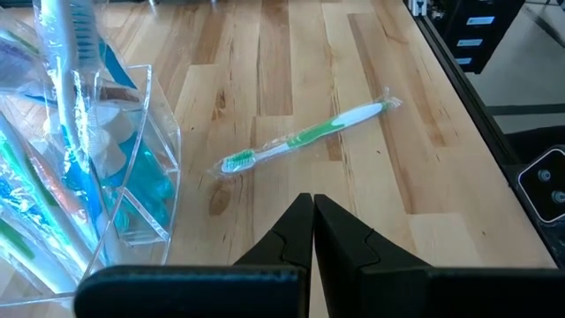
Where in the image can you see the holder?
(106,177)

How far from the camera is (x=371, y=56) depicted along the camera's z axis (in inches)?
14.57

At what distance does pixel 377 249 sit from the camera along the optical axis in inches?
2.54

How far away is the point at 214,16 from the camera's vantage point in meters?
0.46

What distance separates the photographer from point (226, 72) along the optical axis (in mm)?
363

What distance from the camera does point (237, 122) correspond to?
1.013 feet

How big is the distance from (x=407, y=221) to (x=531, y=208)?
0.10 meters

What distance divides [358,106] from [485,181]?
139mm

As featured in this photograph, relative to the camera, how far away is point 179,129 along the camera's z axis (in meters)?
0.31

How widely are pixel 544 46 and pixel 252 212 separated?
244.5 cm

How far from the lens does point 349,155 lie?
0.28 meters

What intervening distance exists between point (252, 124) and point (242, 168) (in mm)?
64

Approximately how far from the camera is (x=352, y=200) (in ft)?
0.80

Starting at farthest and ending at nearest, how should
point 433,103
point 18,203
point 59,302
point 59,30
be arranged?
point 433,103
point 59,302
point 18,203
point 59,30

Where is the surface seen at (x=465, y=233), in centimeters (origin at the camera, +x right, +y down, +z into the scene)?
(14.2, 5.6, 22.1)

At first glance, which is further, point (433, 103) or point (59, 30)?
point (433, 103)

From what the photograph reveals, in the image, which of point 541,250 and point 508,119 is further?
point 508,119

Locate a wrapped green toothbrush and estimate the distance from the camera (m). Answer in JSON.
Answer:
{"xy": [305, 137], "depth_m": 0.284}

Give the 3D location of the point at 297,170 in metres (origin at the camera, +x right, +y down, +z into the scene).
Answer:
(0.012, 0.008, 0.267)
